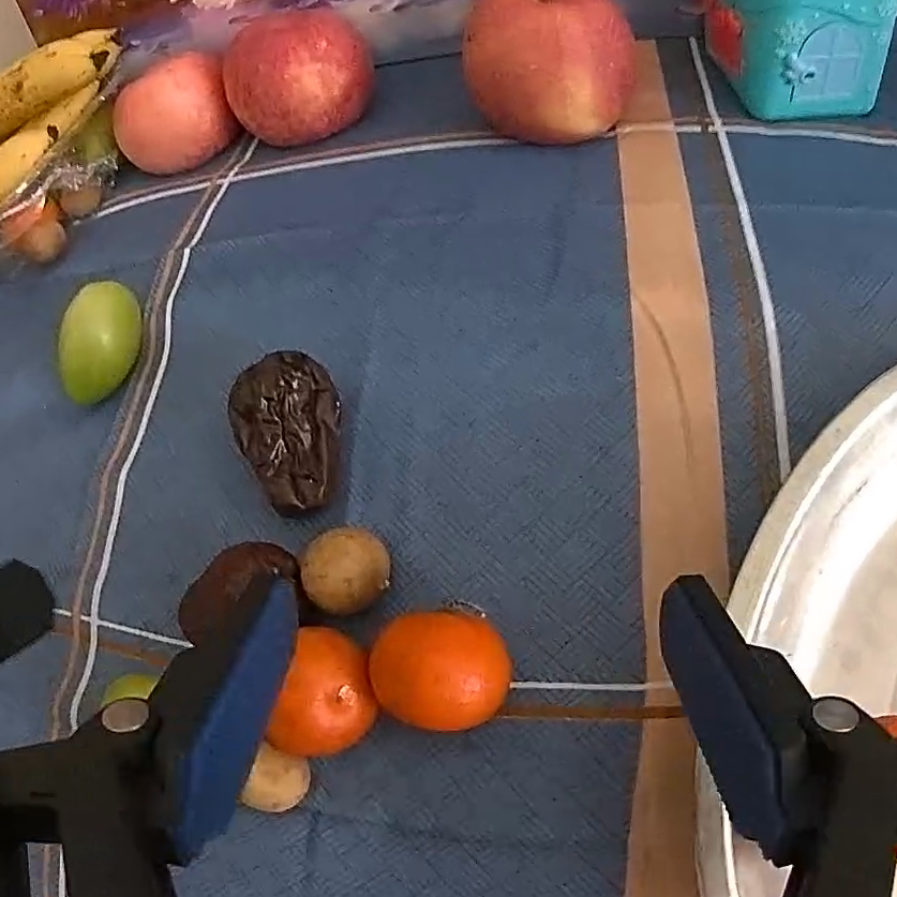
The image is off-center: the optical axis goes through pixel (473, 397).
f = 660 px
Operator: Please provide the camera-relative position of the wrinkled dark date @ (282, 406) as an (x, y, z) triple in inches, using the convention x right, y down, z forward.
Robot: [-2.4, -0.1, 8.0]
